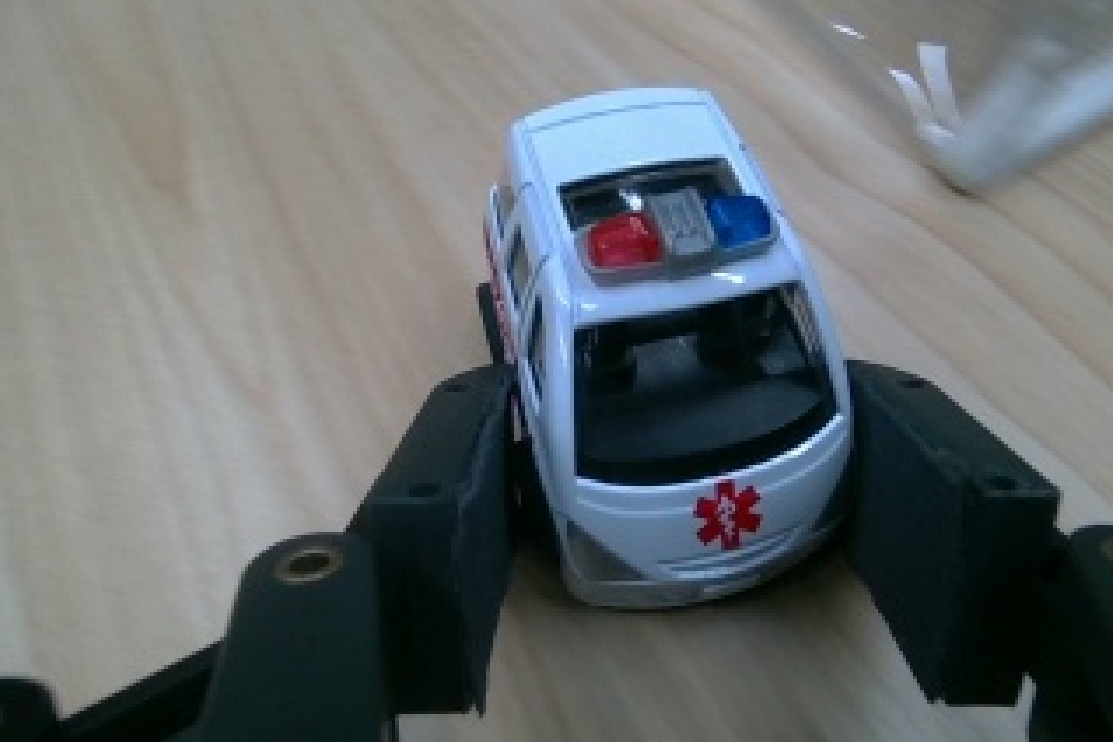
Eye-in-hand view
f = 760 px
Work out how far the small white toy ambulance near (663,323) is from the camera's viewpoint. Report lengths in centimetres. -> 8.3
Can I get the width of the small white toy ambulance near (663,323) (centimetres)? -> 3.4
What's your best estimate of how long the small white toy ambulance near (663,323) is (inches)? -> 2.4
